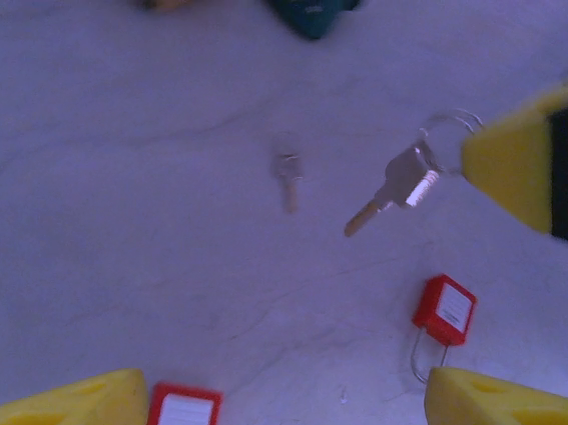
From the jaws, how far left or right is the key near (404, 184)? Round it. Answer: Right 2 in.
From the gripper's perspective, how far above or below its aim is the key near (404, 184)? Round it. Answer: Up 1 in.
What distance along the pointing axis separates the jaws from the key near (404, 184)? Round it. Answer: 3 in.
